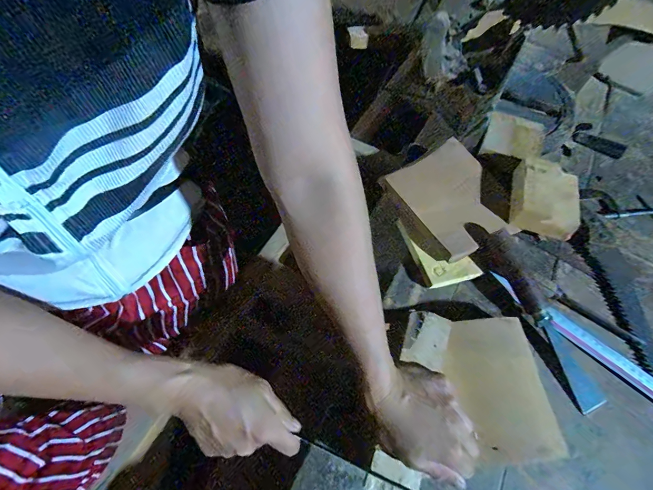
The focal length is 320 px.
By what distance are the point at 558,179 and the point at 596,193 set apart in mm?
304

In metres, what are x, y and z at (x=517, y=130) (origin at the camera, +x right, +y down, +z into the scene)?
(0.351, -0.209, 0.586)

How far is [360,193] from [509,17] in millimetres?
729

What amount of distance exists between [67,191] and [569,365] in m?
0.574

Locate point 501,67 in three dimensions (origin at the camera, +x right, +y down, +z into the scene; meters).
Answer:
(0.419, -0.424, 0.764)

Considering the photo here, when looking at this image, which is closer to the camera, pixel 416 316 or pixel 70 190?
pixel 70 190

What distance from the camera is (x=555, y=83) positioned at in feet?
2.458

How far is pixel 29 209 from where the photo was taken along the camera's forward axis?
16.9 centimetres

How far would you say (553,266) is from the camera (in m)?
0.503

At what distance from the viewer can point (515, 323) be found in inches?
16.81

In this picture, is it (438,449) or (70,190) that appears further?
(438,449)

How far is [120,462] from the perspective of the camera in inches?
17.95

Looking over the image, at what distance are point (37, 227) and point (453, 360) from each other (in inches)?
16.69

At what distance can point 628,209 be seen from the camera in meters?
0.682

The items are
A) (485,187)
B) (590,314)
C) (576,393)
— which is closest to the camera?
(576,393)

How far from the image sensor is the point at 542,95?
0.774 metres

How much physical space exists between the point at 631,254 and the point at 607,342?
6.26 inches

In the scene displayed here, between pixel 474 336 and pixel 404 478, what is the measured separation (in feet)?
0.627

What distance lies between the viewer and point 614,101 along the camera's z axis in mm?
886

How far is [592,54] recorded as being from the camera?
909mm

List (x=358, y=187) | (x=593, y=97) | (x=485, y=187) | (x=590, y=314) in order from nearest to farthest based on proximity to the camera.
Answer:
(x=358, y=187) → (x=590, y=314) → (x=485, y=187) → (x=593, y=97)

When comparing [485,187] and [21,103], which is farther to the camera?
[485,187]

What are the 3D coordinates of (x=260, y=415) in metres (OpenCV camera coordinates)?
(-0.063, 0.162, 0.302)
